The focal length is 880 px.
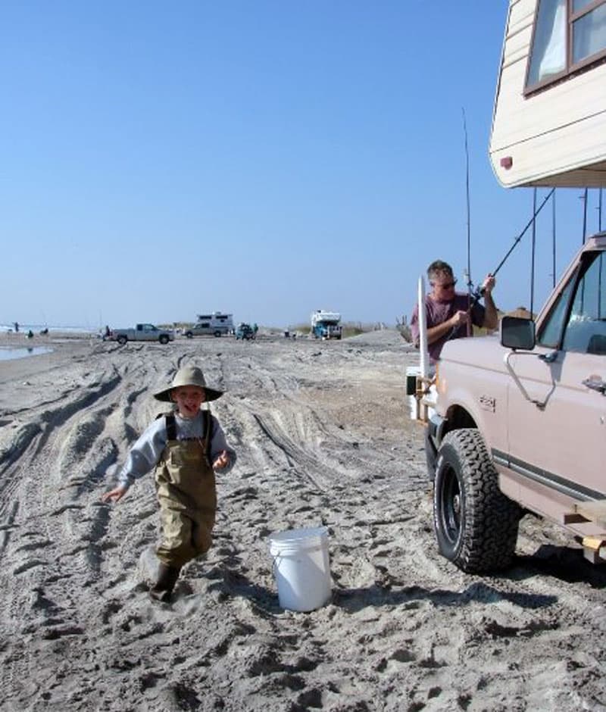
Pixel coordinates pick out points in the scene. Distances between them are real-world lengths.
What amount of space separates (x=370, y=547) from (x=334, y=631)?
1.71 metres

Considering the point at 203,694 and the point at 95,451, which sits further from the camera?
the point at 95,451

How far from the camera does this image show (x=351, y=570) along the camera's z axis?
6.00m

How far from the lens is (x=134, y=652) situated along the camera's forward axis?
15.0 ft

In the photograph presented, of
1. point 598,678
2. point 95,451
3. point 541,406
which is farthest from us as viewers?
point 95,451

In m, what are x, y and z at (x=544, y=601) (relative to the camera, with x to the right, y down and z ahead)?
(1.37, 1.40, 5.02)

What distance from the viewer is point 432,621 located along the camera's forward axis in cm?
477

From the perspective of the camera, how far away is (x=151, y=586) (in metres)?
5.56

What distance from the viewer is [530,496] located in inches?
195

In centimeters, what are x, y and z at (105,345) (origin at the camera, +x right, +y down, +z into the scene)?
(-1408, -73, 6309)

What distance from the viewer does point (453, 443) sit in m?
5.91

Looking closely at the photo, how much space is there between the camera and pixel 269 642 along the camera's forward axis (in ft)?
15.0

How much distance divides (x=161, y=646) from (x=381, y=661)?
1192 millimetres

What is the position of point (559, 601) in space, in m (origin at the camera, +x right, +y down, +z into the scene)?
(1.45, 1.38, 5.00)

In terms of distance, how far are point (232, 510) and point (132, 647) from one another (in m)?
3.38

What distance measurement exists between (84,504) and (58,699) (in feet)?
15.4

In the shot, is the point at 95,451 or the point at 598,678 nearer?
the point at 598,678

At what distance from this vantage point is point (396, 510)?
7680 mm

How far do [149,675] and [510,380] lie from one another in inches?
101

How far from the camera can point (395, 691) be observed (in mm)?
3932

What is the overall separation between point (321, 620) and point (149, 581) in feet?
4.48

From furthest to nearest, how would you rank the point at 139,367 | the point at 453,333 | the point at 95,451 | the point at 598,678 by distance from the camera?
the point at 139,367 → the point at 95,451 → the point at 453,333 → the point at 598,678
